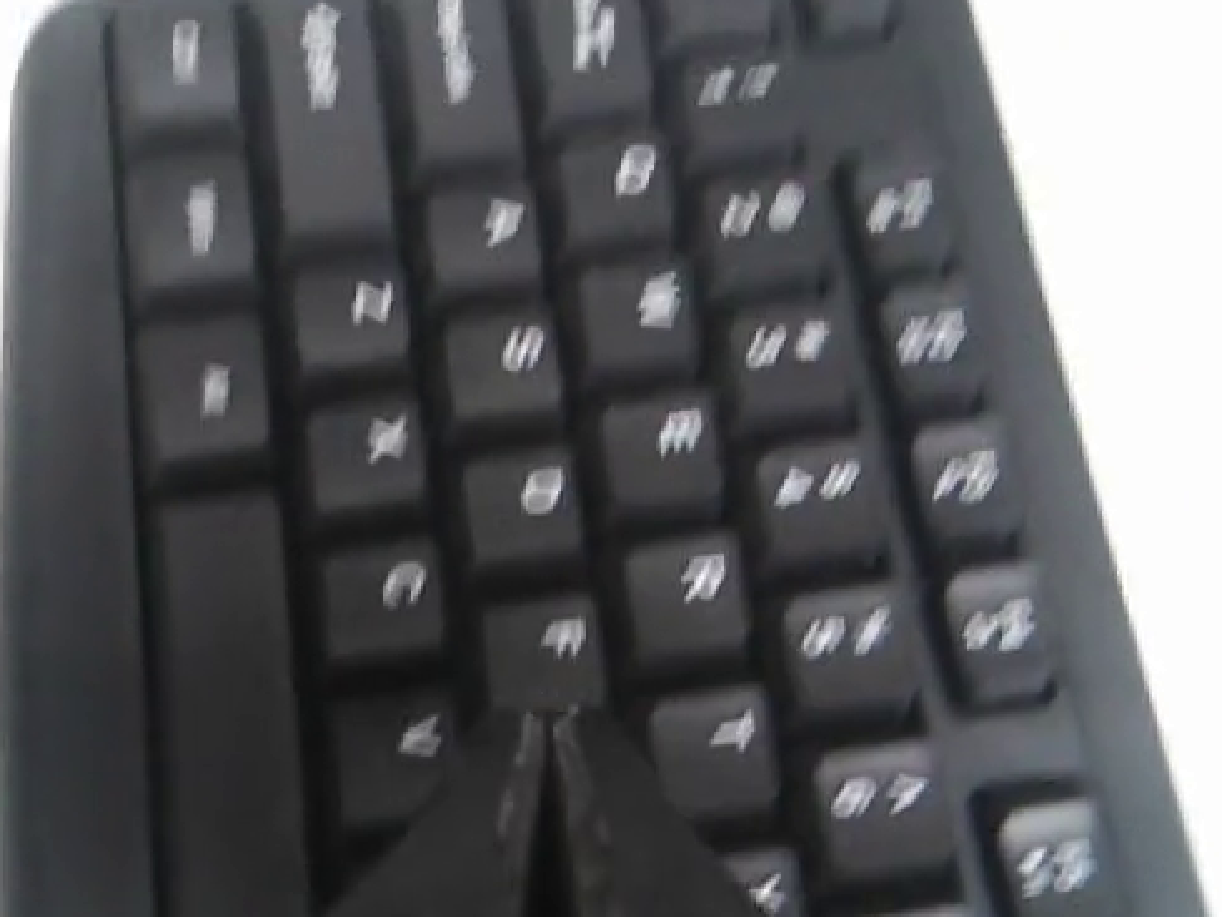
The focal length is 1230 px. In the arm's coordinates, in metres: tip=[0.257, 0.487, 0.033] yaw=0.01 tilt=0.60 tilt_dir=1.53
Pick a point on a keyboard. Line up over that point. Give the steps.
Keyboard: pixel (219, 720)
Spot straight below the gripper: (531, 862)
Offset right in the picture ≈ -0.038 m
Offset up in the picture ≈ 0.016 m
Picture right, in the arm's axes = (cos(yaw), sin(yaw)) = (cos(0.01), sin(0.01)) = (1.000, 0.010)
Picture up, in the arm's axes = (-sin(yaw), cos(yaw)) = (-0.010, 1.000)
Move = offset right × picture right + offset up × picture up = -0.038 × (1.000, 0.010) + 0.016 × (-0.010, 1.000) = (-0.038, 0.016) m
Target = tip + move = (0.257, 0.487) + (-0.038, 0.016) = (0.219, 0.503) m
Distance to move = √((-0.038)² + 0.016²) = 0.041 m
Lined up already (within 0.02 m)? 0.041 ≥ 0.02, so no
